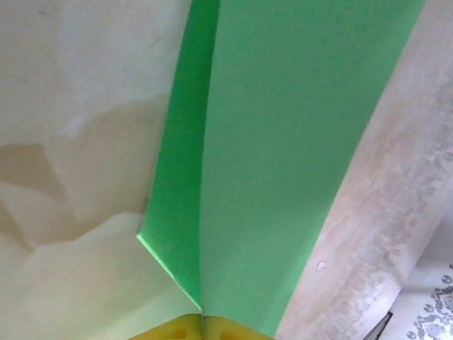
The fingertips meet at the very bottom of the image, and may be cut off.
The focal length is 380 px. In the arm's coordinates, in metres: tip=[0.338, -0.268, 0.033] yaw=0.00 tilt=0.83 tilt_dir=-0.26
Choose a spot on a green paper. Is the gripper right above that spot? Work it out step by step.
Green paper: at (312, 36)
Going straight down, the gripper lands at: (157, 297)
Error right in the picture ~ 0.052 m
Error up in the picture ~ 0.060 m
Picture right, in the arm's axes = (cos(yaw), sin(yaw)) = (cos(0.00), sin(0.00)) = (1.000, 0.000)
Picture up, in the arm's axes = (-sin(yaw), cos(yaw)) = (0.000, 1.000)
Move = error right * picture right + error up * picture up = 0.052 * (1.000, 0.000) + 0.060 * (0.000, 1.000) = (0.052, 0.060) m
Goal = tip + move = (0.338, -0.268) + (0.052, 0.060) = (0.390, -0.208) m
Length of the move = sqrt(0.052**2 + 0.060**2) = 0.079 m
Lined up (within 0.02 m)? 0.079 >= 0.02, so no
